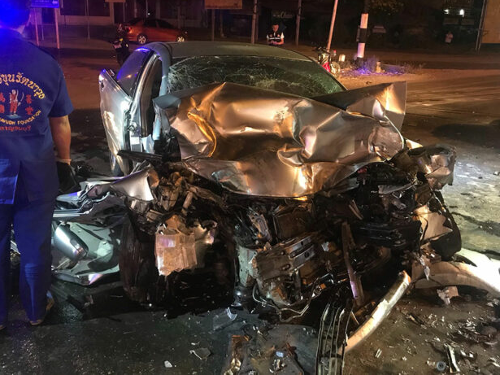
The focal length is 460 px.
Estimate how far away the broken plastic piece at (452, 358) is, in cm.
281.8
